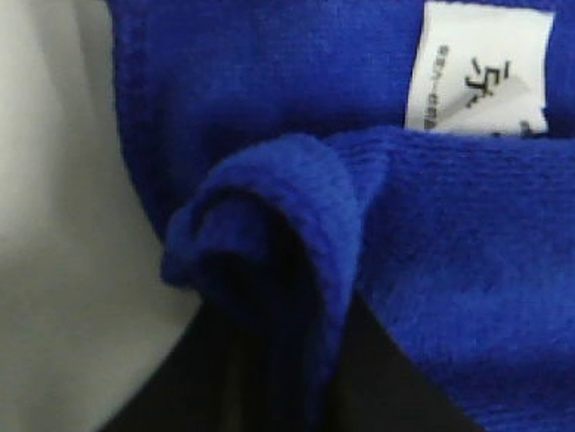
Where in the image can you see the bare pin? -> I can't see the bare pin here.
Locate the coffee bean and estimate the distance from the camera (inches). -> I don't see any coffee bean in this image.
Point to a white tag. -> (x=482, y=70)
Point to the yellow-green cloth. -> This image doesn't seem to have a yellow-green cloth in it.
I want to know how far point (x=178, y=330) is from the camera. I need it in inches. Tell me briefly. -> Its depth is about 5.3 inches.
